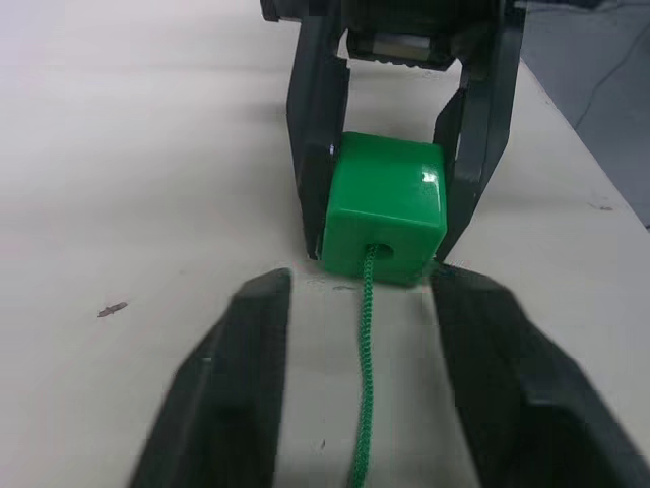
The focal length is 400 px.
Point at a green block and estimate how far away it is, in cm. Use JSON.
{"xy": [387, 193], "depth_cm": 9.8}
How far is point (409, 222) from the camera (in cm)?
9.3
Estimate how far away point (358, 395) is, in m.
0.092
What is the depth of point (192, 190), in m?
0.135
